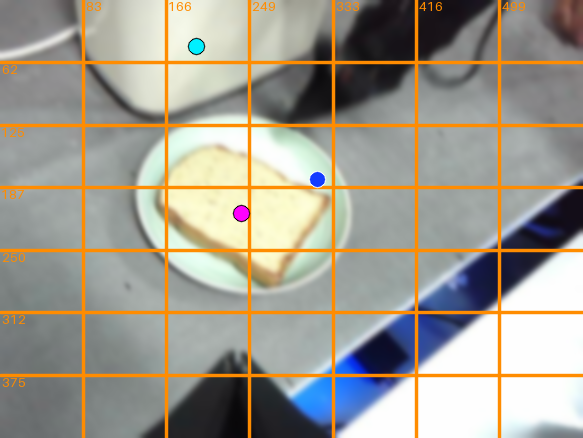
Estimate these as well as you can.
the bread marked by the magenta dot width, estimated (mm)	139
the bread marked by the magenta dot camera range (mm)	461
